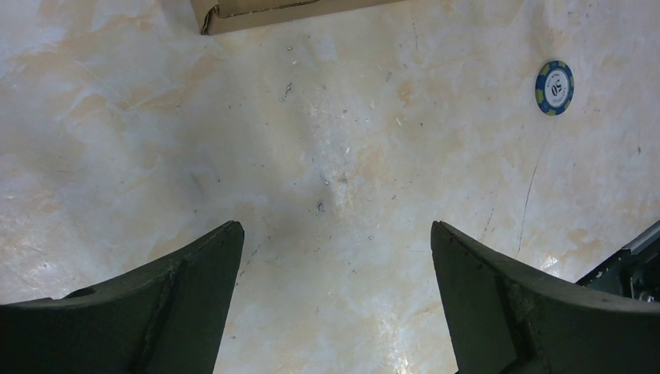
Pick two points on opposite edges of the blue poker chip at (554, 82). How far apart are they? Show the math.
Actual size ~ 4.0 cm
Endpoints: (551, 115), (557, 61)
Size in pixels = sqrt((557 - 551)**2 + (115 - 61)**2) = 54 px
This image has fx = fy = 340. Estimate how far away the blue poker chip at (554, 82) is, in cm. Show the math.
Depth = focal length * actual size / size in pixels = 340 * 4.0 / 54 = 25.2 cm
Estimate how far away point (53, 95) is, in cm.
13.5
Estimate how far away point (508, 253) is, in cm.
25.7
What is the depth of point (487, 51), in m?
0.222
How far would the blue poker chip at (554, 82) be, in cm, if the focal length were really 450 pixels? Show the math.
Depth = focal length * actual size / size in pixels = 450 * 4.0 / 54 = 33.3 cm
